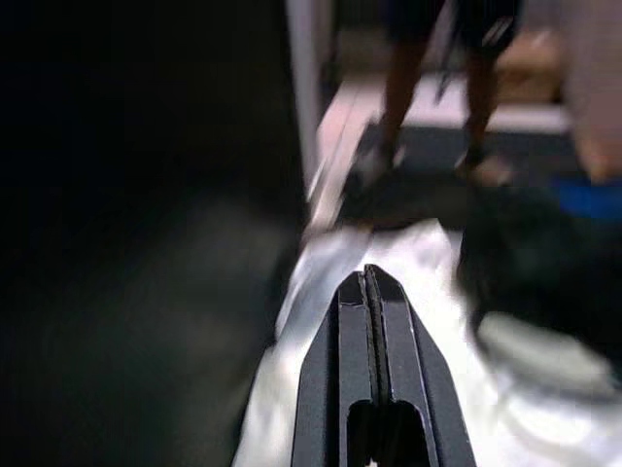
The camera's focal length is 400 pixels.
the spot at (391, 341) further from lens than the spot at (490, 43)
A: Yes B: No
B
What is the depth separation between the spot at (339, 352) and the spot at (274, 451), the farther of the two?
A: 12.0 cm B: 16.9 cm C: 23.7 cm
A
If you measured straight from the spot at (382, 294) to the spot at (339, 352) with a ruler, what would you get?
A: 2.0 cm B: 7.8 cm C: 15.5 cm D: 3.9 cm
A
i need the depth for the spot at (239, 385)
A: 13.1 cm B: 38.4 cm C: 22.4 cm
C
